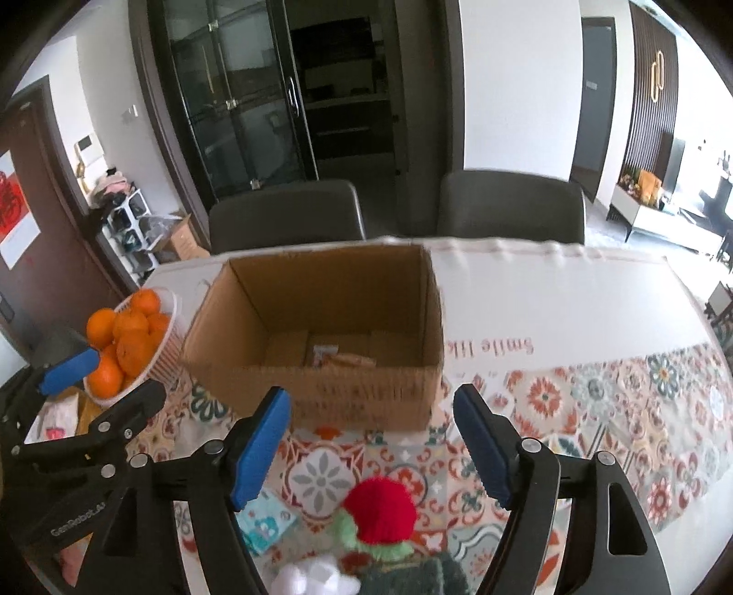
The point at 182,411 lies at roughly 13 inches from the camera.
The z-distance from the camera to the point at 541,146 is 39 inches.
In this image, the depth of the point at 212,494 is roughly 2 inches.
A straight line from the point at 182,411 to the point at 212,494 would be 15 inches long.
Looking through the camera, the point at 200,142 is about 45 inches away.
The distance from the camera to the point at 149,375 comes out to 12 inches.
The distance from the camera to the point at 202,192 is 54 inches.
